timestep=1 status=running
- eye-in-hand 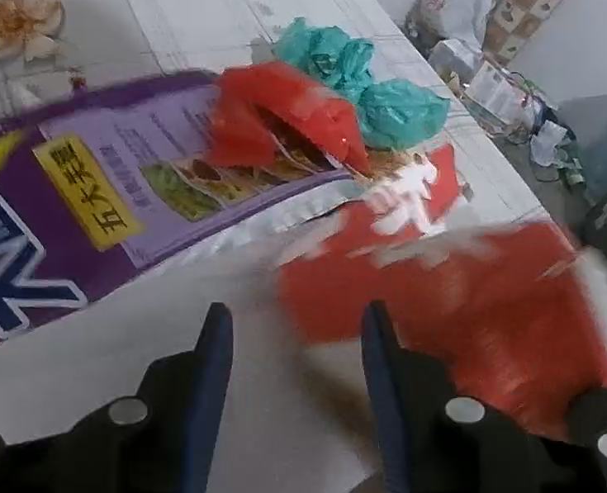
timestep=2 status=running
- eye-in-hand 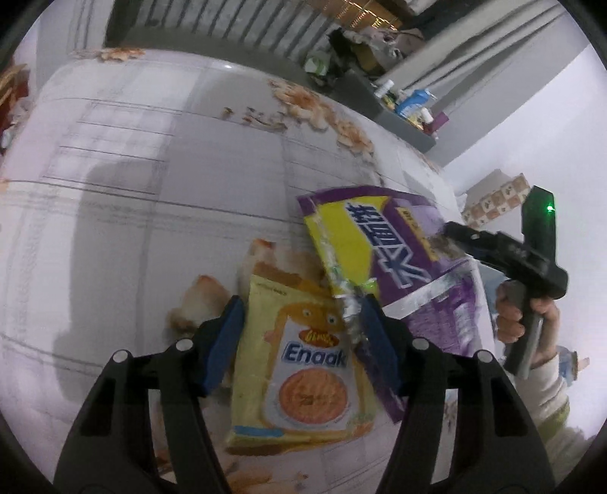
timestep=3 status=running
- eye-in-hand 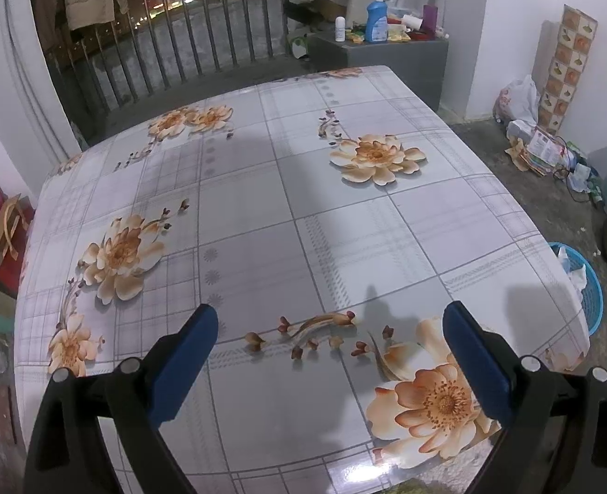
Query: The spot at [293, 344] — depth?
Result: About 7.9in.
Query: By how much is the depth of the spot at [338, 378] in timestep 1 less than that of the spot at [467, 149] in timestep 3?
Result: 6.1in.
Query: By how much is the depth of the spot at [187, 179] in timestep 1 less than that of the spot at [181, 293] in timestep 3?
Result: 1.9in.
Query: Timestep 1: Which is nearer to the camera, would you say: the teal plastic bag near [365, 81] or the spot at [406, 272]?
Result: The spot at [406, 272].
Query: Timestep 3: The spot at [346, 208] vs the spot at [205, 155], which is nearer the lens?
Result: The spot at [346, 208].
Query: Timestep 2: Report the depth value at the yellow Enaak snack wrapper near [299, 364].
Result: About 4.4in.
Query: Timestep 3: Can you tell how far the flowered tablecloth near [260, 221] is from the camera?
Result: About 10.8in.
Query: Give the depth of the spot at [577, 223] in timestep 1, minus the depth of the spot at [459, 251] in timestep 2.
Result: 42.5in.
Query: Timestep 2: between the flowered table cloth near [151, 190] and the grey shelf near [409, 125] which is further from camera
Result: The grey shelf.
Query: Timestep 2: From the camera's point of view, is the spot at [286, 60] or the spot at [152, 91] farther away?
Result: The spot at [286, 60].
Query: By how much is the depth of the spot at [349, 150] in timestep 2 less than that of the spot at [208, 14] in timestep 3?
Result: 50.5in.
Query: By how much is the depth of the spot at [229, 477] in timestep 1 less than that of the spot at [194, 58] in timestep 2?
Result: 2.7in.
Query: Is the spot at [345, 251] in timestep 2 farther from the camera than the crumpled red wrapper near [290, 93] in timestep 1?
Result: No.
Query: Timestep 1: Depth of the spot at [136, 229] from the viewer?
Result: About 6.6in.
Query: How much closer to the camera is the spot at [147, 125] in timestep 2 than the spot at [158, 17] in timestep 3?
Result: 50.3in.
